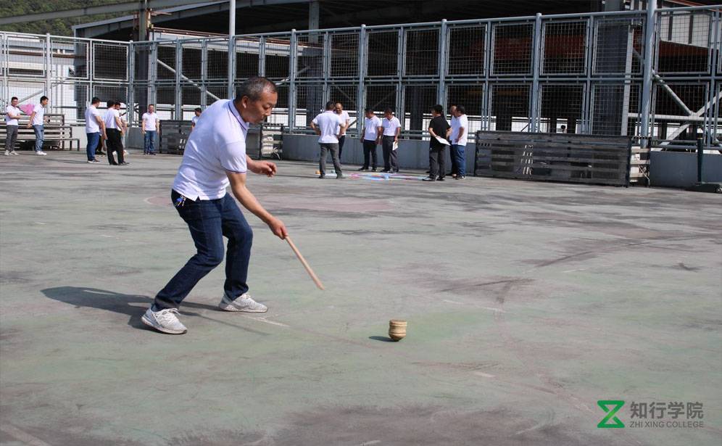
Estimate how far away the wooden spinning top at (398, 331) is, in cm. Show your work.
Opposite edges: (397, 319), (397, 341)
True span ≈ 13.8 cm
Span in the image = 341 - 319 = 22 px
Focal length ≈ 880 px
Depth = focal length * true span / span in the image = 880 * 13.8 / 22 = 552.0 cm
